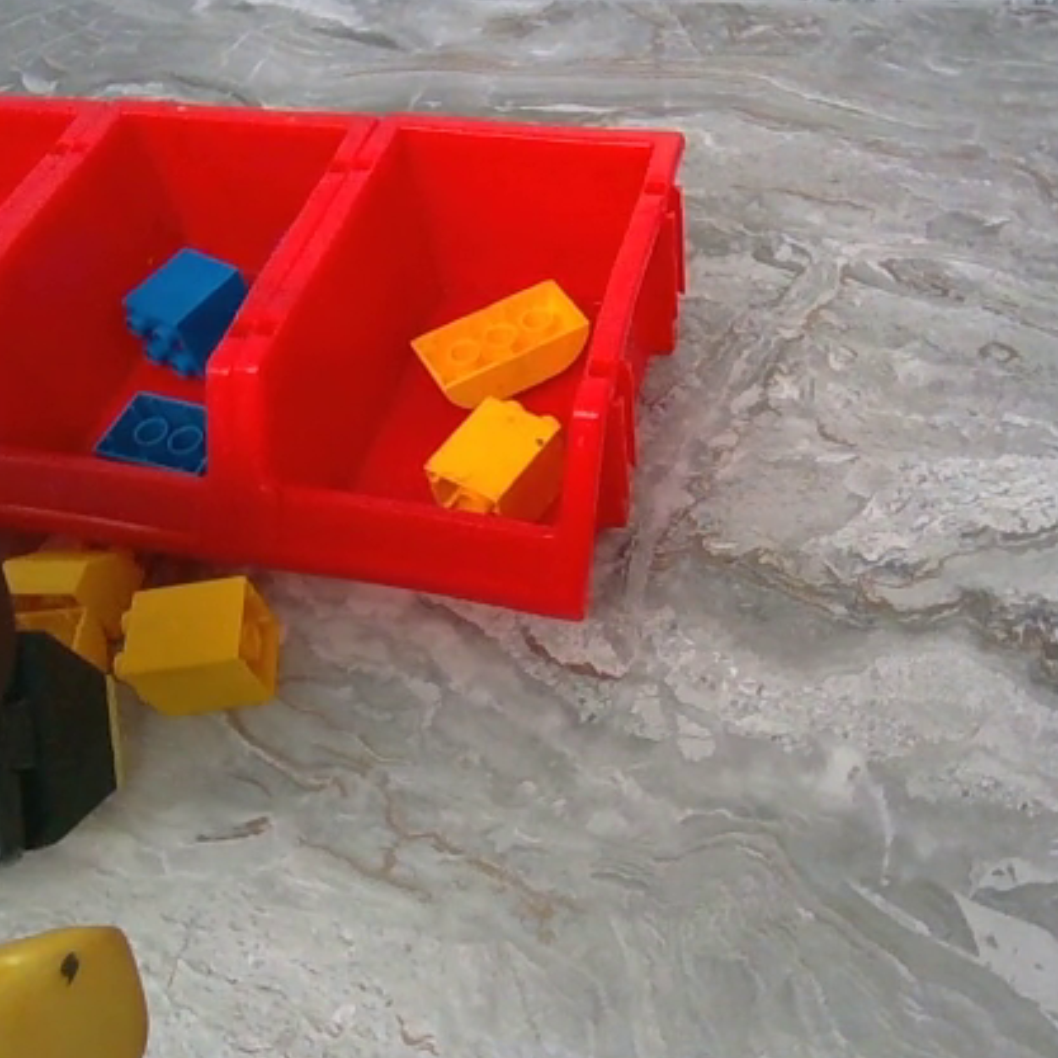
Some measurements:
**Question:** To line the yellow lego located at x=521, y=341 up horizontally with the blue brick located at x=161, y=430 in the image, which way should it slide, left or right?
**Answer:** left

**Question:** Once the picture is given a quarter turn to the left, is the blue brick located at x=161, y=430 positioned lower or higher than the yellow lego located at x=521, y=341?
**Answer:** lower

